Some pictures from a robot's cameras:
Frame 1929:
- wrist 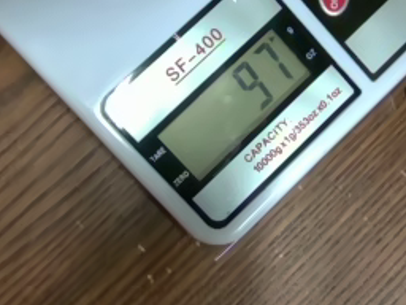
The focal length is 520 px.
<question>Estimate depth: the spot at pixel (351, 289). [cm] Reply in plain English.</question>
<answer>From where the picture was taken, the spot at pixel (351, 289) is about 17.9 cm away.</answer>
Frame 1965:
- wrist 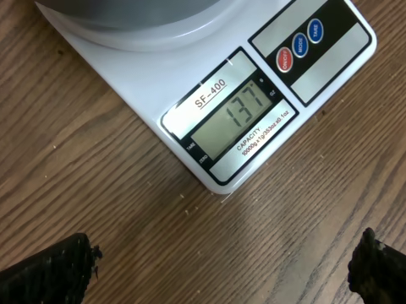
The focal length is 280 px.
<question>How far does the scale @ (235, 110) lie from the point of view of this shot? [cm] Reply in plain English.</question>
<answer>The scale @ (235, 110) is at a depth of 16.6 cm.</answer>
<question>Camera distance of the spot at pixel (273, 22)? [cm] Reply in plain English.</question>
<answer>From the viewpoint of this photo, the spot at pixel (273, 22) is 16.7 cm away.</answer>
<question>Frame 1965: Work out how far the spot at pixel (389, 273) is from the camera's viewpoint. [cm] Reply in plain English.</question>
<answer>The spot at pixel (389, 273) has a depth from the camera of 7.3 cm.</answer>
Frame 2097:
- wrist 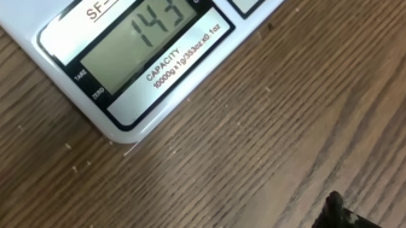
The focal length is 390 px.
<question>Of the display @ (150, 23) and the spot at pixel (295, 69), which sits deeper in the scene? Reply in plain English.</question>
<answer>In terms of distance to the camera, between the display @ (150, 23) and the spot at pixel (295, 69) the larger belongs to the spot at pixel (295, 69).</answer>
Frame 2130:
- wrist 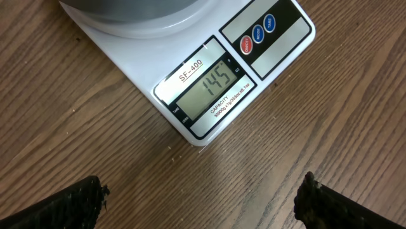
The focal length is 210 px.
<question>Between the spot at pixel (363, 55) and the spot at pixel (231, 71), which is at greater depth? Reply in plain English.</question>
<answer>Of the spot at pixel (363, 55) and the spot at pixel (231, 71), the more remote from the camera is the spot at pixel (363, 55).</answer>
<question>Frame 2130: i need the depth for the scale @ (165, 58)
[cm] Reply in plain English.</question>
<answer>The estimated depth of the scale @ (165, 58) from the camera is 16.2 cm.</answer>
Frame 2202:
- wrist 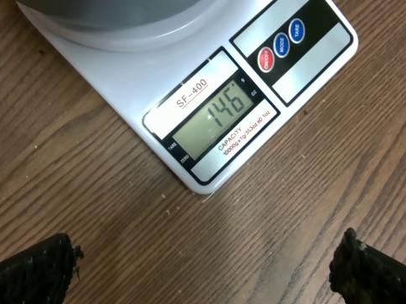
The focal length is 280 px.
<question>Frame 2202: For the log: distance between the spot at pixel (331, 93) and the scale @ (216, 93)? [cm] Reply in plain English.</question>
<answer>A straight line from the spot at pixel (331, 93) to the scale @ (216, 93) would be 8.6 cm long.</answer>
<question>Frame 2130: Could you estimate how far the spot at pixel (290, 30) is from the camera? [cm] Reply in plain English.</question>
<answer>From the look of it, the spot at pixel (290, 30) is 17.8 cm from the camera.</answer>
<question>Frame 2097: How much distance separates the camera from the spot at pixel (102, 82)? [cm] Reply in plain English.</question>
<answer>The camera is separated from the spot at pixel (102, 82) by 15.9 cm.</answer>
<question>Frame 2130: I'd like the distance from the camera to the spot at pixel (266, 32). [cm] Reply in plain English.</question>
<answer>The range from the camera to the spot at pixel (266, 32) is 17.5 cm.</answer>
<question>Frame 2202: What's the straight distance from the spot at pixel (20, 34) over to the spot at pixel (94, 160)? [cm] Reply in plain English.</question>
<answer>As the crow flies, the spot at pixel (20, 34) to the spot at pixel (94, 160) is 9.7 cm.</answer>
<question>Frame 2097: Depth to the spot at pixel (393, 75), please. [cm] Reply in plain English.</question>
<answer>Looking through the camera, the spot at pixel (393, 75) is about 21.3 cm away.</answer>
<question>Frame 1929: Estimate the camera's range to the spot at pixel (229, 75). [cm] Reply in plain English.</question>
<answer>The spot at pixel (229, 75) appears at a camera distance of 16.7 cm.</answer>
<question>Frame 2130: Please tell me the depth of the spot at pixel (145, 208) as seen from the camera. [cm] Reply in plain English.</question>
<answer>The depth of the spot at pixel (145, 208) is 17.3 cm.</answer>
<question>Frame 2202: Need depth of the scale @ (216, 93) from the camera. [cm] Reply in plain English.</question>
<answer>From where the picture was taken, the scale @ (216, 93) is about 16.7 cm away.</answer>
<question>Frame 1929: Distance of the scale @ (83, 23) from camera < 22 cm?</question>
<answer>Yes.</answer>
